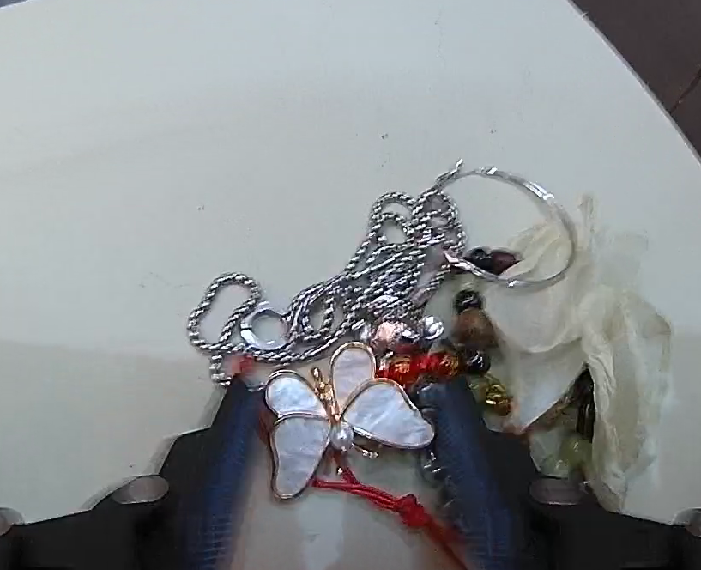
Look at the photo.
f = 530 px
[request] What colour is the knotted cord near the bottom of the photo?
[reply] The knotted cord is red.
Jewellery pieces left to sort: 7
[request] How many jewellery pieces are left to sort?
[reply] There are 7 jewellery pieces left to sort.
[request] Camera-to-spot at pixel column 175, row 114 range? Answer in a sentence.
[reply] Measured from the camera, the spot at pixel column 175, row 114 is 6.3 inches away.
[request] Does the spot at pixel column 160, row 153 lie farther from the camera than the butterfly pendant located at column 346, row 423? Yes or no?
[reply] yes
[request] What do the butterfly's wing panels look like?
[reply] They have a shiny, marbled look like mother-of-pearl.
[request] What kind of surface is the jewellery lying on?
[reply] A smooth, pale off-white surface.
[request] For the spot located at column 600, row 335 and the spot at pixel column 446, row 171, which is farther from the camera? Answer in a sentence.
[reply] Given the spot located at column 600, row 335 and the spot at pixel column 446, row 171, the farther one from the lens is the spot at pixel column 446, row 171.
